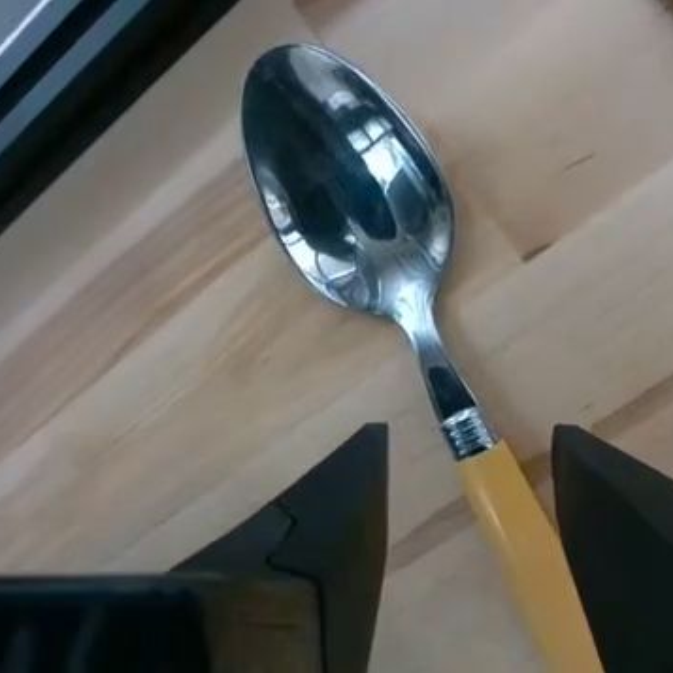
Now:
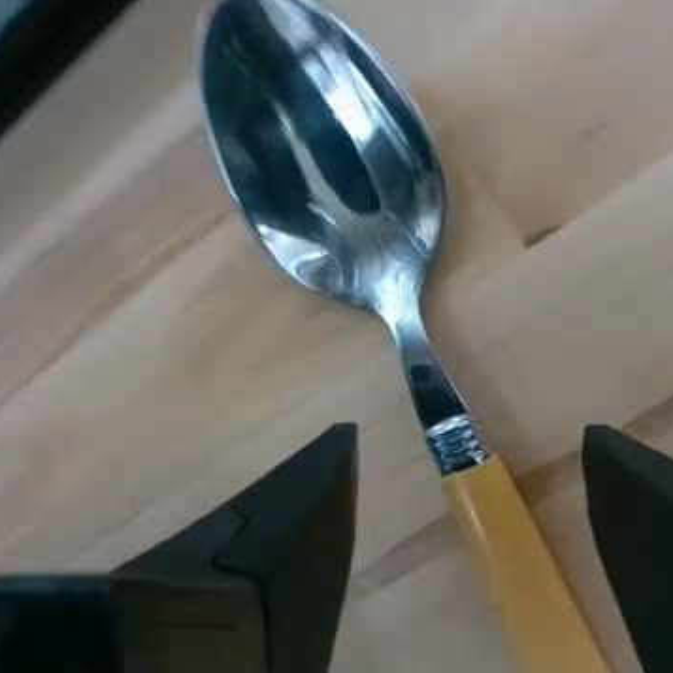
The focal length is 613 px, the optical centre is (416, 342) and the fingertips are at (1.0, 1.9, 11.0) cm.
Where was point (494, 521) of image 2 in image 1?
[503, 502]
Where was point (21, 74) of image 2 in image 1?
[80, 122]
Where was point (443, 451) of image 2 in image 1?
[457, 439]
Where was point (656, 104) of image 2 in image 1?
[633, 137]
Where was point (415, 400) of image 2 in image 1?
[431, 396]
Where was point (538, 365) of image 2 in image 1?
[536, 362]
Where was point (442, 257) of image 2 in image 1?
[451, 271]
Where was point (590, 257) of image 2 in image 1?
[578, 269]
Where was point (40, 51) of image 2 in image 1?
[98, 102]
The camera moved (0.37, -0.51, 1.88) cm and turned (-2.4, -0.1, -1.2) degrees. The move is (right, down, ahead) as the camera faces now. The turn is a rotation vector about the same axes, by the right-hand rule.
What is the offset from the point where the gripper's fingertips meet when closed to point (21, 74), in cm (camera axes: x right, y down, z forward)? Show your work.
Same point in image 1: (80, 122)
Lens distortion: small
With the camera's turn undone = (80, 122) rotated by (2.4, 0.1, 1.2) degrees = (81, 86)
Shift in x = 81 - 21 = 60 px
Pixels from centre = 81 - 416 = -335 px
Depth = (focal length × move right - pixels from centre × move ahead) / shift = (613 × 0.37 - (-335) × 1.88) / 60 = (226.81 - (-629.8)) / 60 = 856.61 / 60 = 14.3 cm
Right of the camera ≈ -9.3 cm
Down from the camera ≈ -6.4 cm
Offset = (right, down, depth) - fingertips = (-9.3, -6.4, 14.3) - (1.0, 1.9, 11.0) = (-10.3, -8.3, 3.3) cm
Would the fingertips close on that exact spot? no
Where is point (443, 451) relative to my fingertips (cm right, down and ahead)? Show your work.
Same point in image 1: (457, 439)
Lens distortion: small
With the camera's turn undone = (457, 439) rotated by (2.4, 0.1, 1.2) degrees = (456, 414)
Shift in y = 414 - 451 = -37 px
Pixels from centre = 414 - 342 = 72 px
Depth = (focal length × move down - pixels from centre × move ahead) / shift = (613 × (-0.51) - 72 × 1.88) / (-37) = (-312.63 - 135.36) / (-37) = -447.99 / (-37) = 12.1 cm
Right of the camera = (x - centre x) × depth / focal length = (443 - 416) × 12.1 / 613 = 0.5 cm
Down from the camera = (y - centre y) × depth / focal length = (451 - 342) × 12.1 / 613 = 2.2 cm
Offset = (right, down, depth) - fingertips = (0.5, 2.2, 12.1) - (1.0, 1.9, 11.0) = (-0.5, 0.3, 1.1) cm
Would the fingertips close on that exact spot? maybe
